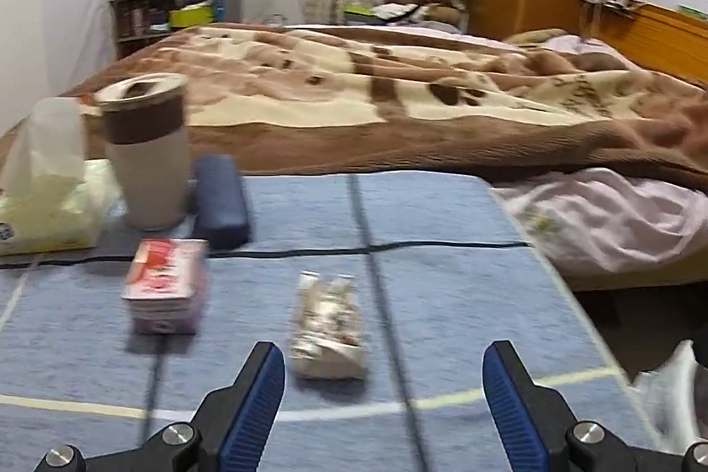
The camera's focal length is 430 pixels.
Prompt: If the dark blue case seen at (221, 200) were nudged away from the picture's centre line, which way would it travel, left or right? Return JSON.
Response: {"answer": "left"}

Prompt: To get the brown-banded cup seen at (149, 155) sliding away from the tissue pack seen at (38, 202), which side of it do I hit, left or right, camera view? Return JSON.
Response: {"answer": "left"}

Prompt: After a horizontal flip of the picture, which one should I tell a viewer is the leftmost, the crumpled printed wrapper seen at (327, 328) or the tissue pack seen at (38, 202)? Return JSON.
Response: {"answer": "the crumpled printed wrapper"}

